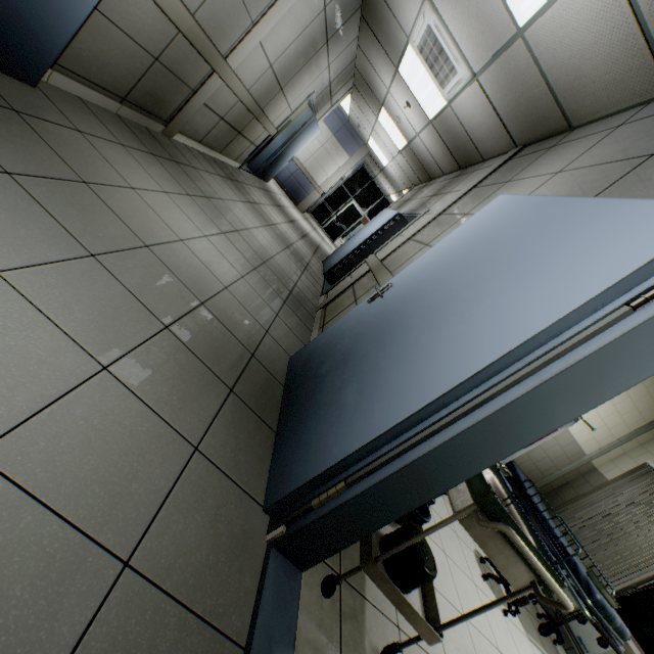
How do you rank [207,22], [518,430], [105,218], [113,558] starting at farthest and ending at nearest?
[207,22] > [105,218] > [518,430] > [113,558]

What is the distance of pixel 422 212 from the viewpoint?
5176 mm

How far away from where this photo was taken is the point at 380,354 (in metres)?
1.79

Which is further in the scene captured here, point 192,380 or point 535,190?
point 535,190

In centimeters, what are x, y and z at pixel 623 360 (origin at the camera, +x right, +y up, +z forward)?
(97, -11, 107)

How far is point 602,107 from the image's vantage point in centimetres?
271

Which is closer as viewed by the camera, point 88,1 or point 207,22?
point 88,1

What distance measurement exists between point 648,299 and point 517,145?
3.93 metres

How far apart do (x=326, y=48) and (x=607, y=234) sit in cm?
609

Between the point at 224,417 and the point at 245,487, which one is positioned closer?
the point at 245,487

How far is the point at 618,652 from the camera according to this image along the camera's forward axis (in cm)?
317

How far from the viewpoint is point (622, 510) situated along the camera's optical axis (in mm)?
4758

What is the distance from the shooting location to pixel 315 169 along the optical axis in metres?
12.0

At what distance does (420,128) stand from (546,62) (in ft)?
12.3

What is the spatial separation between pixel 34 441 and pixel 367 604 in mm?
1697

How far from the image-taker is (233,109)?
4.91 meters

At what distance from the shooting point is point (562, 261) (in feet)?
4.42

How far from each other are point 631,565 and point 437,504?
2.98 meters

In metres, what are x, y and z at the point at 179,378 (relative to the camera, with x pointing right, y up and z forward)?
(-0.73, -0.26, 1.62)

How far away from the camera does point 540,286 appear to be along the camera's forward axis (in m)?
1.32

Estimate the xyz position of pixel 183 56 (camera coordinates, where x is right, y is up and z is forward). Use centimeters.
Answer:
(-144, 270, 327)

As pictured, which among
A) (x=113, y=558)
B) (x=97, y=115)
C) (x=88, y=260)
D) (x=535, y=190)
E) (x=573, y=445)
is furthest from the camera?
(x=573, y=445)

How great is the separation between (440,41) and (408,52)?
1.16 m
